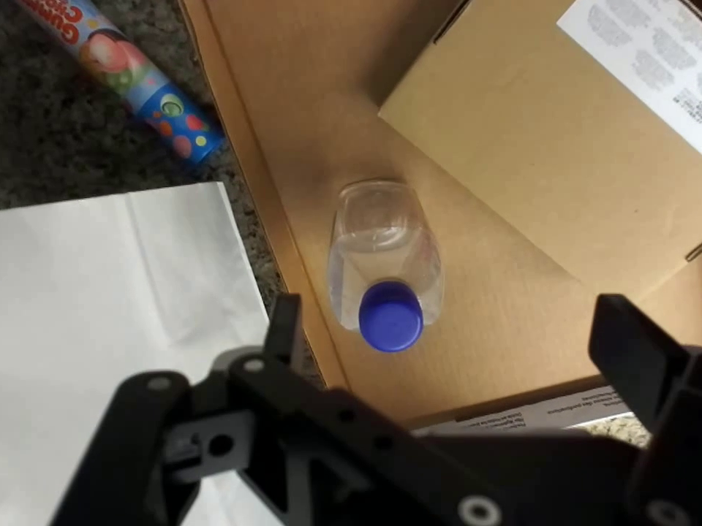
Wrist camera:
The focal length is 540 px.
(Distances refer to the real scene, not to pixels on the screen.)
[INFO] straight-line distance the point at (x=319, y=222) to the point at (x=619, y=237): 21 cm.
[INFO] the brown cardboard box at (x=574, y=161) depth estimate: 35 cm.
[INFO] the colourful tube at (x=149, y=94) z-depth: 36 cm.
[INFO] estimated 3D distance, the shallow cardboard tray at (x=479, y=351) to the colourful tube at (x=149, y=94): 32 cm.
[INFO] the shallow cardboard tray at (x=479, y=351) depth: 46 cm.
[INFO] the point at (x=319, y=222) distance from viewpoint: 42 cm.
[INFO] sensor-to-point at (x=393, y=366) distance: 46 cm.
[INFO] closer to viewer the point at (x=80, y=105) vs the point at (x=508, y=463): The point at (x=508, y=463).
